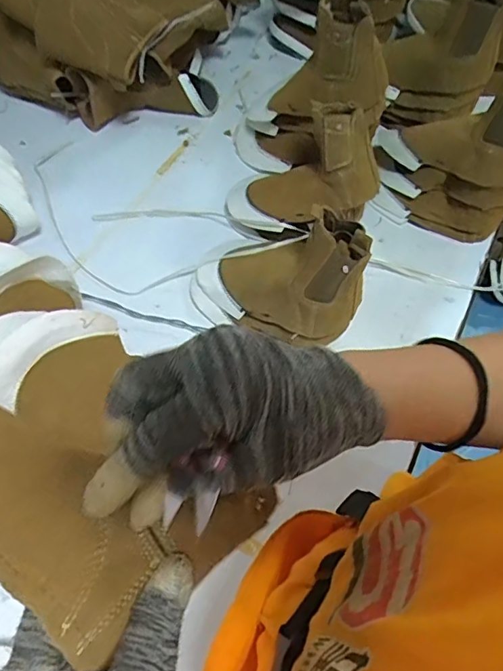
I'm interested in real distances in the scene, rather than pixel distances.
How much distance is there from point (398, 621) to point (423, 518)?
0.184 ft

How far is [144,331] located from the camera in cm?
76.2

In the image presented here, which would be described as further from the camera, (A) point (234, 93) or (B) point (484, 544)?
(A) point (234, 93)

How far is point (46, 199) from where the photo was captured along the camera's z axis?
2.947 feet

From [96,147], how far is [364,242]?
0.677 metres

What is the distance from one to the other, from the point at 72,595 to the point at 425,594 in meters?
0.164

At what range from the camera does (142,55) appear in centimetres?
89.9

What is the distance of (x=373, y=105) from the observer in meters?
0.826

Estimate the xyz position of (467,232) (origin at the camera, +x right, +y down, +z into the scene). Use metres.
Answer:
(0.363, -0.173, 0.840)

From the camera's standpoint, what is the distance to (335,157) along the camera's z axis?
748 millimetres

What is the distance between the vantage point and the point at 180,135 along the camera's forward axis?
101.5 centimetres

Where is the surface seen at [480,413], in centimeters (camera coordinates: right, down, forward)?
(13.8, 4.7, 30.1)

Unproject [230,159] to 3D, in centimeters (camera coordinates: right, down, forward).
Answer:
(-3.9, -33.7, 97.8)

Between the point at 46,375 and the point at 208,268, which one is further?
the point at 208,268

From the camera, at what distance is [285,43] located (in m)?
1.163

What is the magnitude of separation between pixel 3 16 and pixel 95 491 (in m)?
0.980

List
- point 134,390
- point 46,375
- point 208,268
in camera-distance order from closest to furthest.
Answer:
point 134,390, point 46,375, point 208,268

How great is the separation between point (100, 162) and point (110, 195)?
0.230ft

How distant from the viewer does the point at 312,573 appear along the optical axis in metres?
0.389

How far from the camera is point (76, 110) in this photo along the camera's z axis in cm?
100.2

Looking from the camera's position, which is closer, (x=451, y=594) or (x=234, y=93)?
(x=451, y=594)

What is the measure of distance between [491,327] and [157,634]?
1786 millimetres

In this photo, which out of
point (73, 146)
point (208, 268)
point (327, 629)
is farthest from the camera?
point (73, 146)
